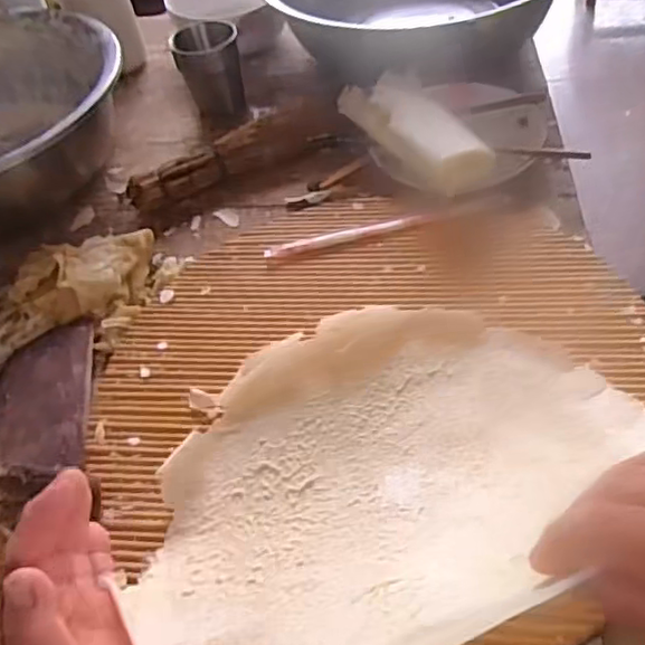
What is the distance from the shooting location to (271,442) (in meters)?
0.486

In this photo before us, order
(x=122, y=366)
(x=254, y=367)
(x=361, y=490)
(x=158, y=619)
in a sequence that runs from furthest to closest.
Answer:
(x=122, y=366), (x=254, y=367), (x=361, y=490), (x=158, y=619)

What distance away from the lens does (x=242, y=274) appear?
0.615m

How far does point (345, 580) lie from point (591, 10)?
198.1cm

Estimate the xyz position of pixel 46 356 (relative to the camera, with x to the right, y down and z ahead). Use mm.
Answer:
(-228, 28, 591)

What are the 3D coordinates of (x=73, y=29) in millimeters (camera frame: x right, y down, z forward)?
(-282, -334, 801)

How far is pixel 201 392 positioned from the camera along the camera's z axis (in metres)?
0.524

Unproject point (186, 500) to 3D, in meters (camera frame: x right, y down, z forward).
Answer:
(-0.089, 0.117, 0.463)

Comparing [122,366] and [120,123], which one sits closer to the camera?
[122,366]

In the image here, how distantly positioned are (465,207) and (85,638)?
447 millimetres

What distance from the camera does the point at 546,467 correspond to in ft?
1.392

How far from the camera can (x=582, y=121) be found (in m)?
1.476

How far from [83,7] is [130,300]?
17.82 inches

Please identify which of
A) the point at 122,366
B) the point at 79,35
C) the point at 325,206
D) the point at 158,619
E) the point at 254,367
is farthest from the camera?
the point at 79,35

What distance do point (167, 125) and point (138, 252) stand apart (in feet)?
0.844

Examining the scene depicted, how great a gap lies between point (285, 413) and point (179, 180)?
0.323 metres

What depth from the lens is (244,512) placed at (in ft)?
1.481

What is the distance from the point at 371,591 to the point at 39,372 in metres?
0.345

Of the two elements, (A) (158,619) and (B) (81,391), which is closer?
(A) (158,619)

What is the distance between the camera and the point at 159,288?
636mm

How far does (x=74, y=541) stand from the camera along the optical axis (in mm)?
384

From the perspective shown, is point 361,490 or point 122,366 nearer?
point 361,490

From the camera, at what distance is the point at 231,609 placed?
38.4cm
